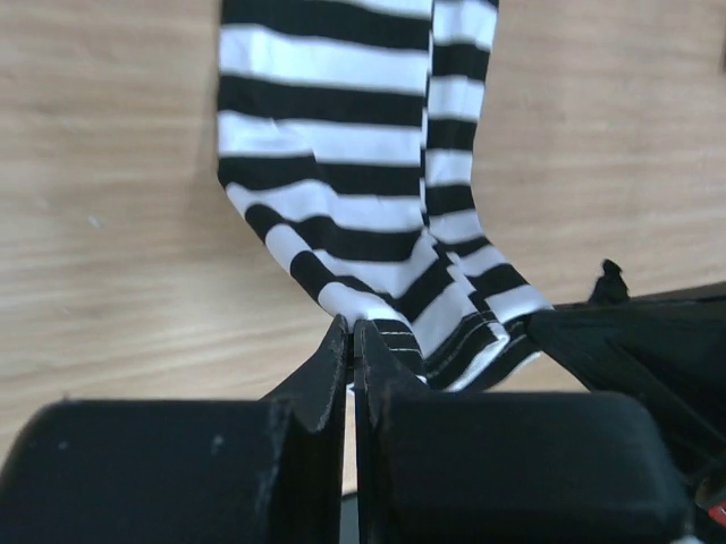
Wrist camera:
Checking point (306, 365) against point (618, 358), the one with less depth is point (306, 365).
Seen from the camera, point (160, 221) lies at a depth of 21.2 cm.
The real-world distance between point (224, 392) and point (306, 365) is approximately 16.8 cm.
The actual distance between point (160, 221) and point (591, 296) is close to 19.9 cm.
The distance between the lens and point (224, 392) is 24.9 cm.
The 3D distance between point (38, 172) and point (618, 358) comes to 25.1 cm.
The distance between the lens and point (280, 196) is 21.2 cm.
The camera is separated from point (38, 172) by 18.7 cm.
